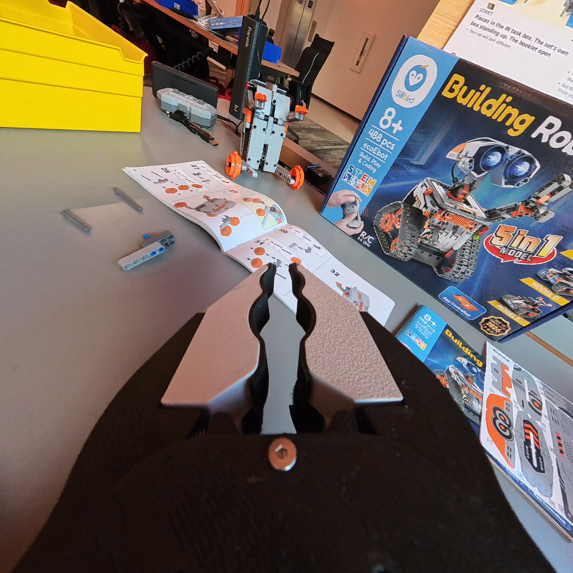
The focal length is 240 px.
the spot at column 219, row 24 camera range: 181.3 centimeters.
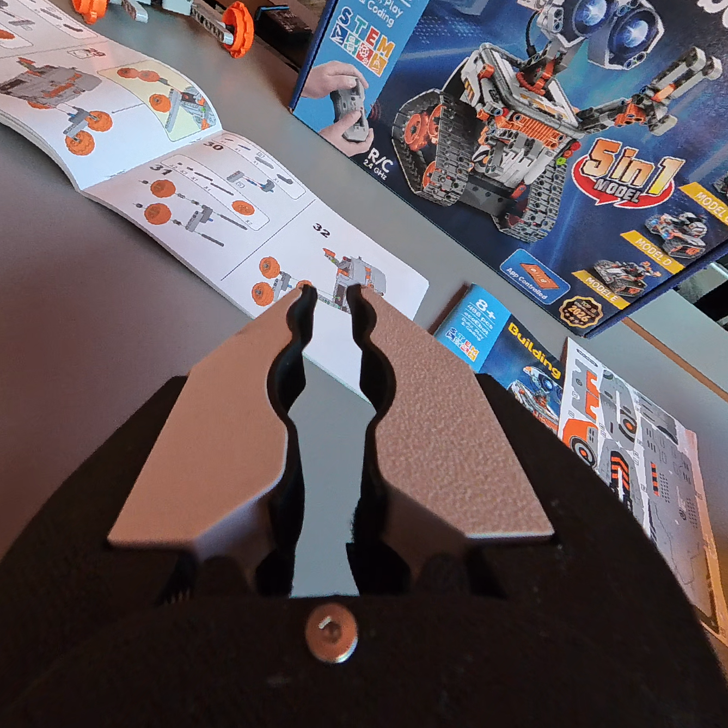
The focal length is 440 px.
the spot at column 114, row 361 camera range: 17.6 centimeters.
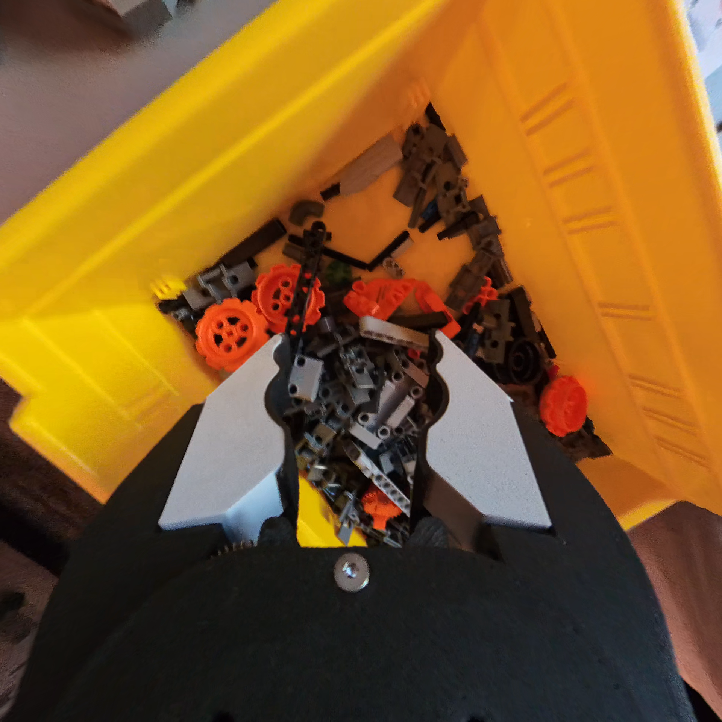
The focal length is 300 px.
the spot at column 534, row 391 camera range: 21.4 centimeters.
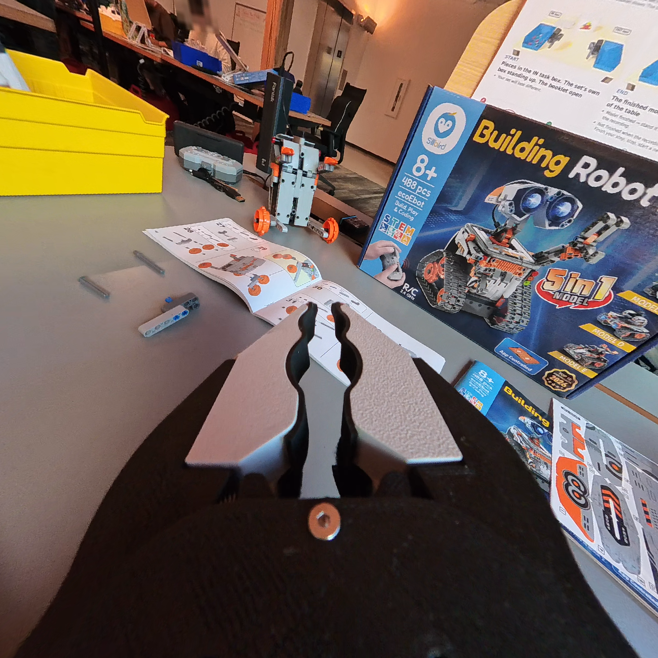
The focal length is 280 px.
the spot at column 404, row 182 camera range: 34.2 centimeters.
